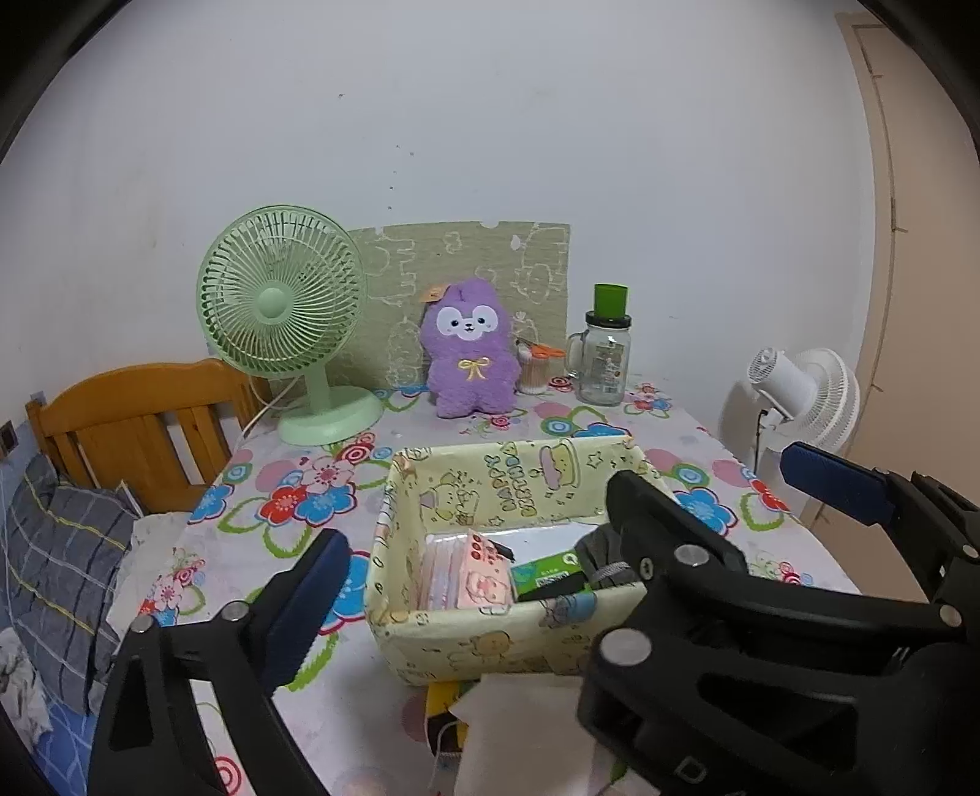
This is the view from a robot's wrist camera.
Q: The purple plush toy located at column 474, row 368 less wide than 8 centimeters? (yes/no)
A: no
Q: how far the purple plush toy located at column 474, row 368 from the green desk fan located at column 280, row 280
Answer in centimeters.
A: 28.7 centimeters
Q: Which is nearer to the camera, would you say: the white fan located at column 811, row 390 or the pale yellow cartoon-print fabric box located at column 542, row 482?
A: the pale yellow cartoon-print fabric box
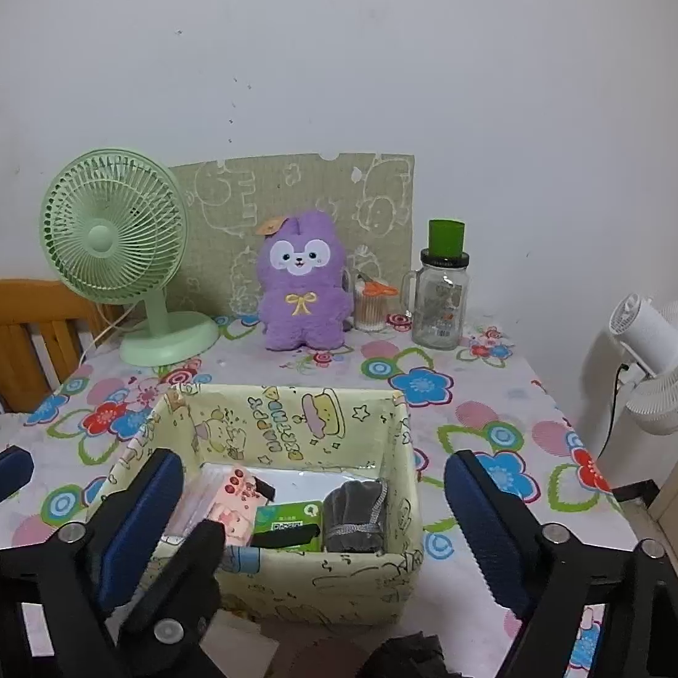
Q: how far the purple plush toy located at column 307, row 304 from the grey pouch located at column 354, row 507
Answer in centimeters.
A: 34.1 centimeters
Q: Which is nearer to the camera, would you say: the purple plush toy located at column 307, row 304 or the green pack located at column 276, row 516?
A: the green pack
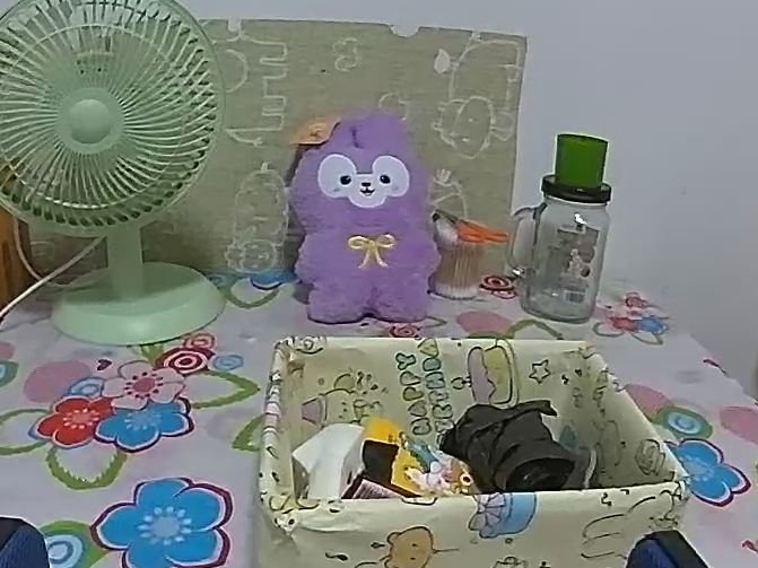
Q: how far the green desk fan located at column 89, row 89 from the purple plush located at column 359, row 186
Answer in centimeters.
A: 28.2 centimeters
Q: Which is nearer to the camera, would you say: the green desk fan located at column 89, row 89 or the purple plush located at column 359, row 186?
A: the green desk fan
